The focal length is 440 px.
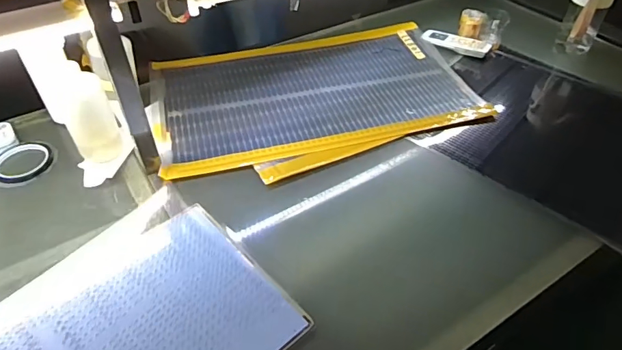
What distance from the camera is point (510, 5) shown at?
125.7 centimetres

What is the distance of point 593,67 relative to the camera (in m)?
1.10

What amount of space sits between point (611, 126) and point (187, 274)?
33.34 inches

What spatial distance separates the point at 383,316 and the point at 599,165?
563 millimetres

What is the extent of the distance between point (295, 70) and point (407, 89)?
25.1 cm

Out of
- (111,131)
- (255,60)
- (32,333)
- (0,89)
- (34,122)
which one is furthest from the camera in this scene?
(0,89)

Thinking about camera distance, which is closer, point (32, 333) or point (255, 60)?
point (32, 333)

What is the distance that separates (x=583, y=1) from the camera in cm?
100.3

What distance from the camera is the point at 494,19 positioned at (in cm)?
105.3

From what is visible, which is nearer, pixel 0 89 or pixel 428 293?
pixel 428 293

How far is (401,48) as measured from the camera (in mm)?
1064

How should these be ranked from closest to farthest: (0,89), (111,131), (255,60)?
(111,131)
(255,60)
(0,89)

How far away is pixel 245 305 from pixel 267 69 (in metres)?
0.59

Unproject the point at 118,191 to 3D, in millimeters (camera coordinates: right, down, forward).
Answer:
(-318, 27, 722)

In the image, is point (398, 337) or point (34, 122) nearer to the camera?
point (398, 337)

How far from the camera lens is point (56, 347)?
1.723 feet

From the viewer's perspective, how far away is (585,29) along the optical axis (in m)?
1.02

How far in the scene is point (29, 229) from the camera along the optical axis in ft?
2.25

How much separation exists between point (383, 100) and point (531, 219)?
14.88 inches

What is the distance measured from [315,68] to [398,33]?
0.877ft

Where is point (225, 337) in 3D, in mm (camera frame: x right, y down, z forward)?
(-103, 196, 527)

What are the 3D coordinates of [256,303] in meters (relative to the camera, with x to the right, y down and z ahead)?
(-0.070, 0.165, 0.561)

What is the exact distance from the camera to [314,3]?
2.30 m
